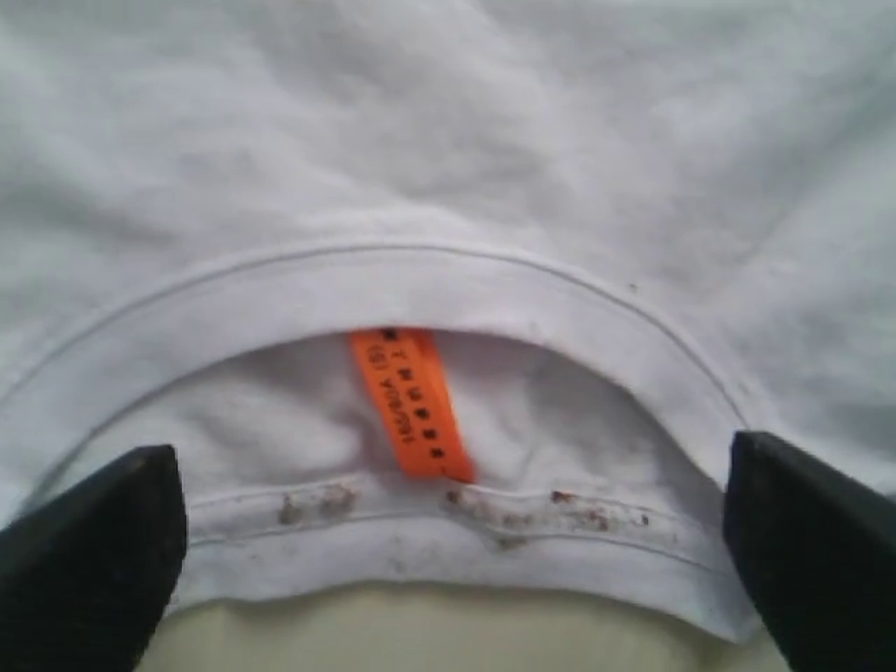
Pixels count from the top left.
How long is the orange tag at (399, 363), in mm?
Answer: Approximately 36 millimeters
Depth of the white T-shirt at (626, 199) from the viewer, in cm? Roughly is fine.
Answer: Approximately 16 centimeters
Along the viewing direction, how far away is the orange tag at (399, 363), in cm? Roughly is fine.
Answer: Approximately 15 centimeters
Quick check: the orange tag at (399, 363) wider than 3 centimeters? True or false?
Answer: False
